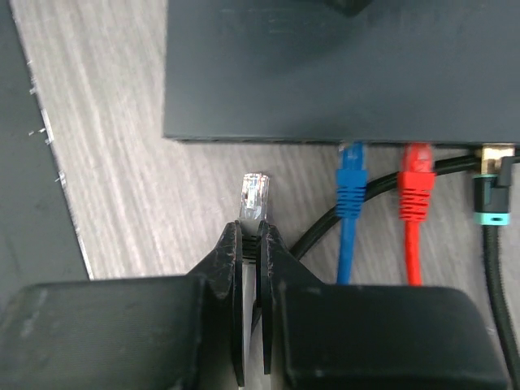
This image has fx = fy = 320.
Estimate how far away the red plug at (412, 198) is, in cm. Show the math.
Real size ≈ 5.1 cm
Edges: (405, 261), (420, 143)
Size in the image = √((420 - 405)² + (261 - 143)²) = 119 px
Distance = focal length · real size / size in the image = 320 · 5.1 / 119 = 13.7 cm
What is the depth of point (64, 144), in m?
0.172
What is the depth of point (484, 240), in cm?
13.7
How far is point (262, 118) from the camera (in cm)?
13.5
